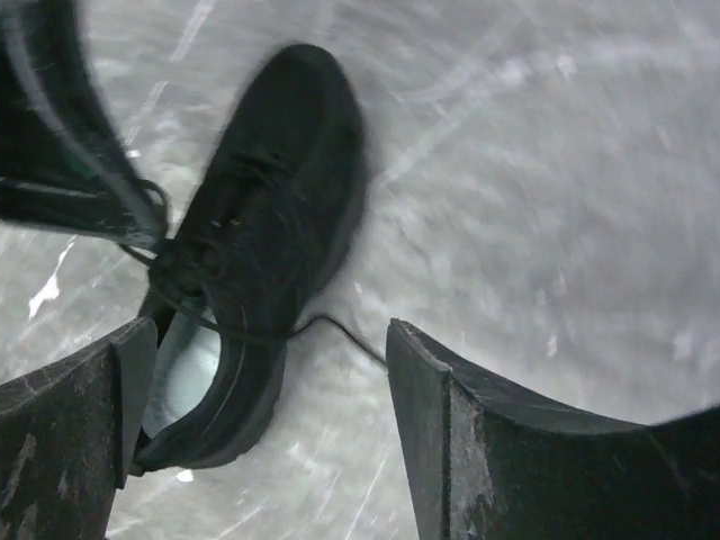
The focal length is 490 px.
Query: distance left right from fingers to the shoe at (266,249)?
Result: left: 8 millimetres
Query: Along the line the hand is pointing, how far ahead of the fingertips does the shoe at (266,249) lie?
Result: 100 millimetres
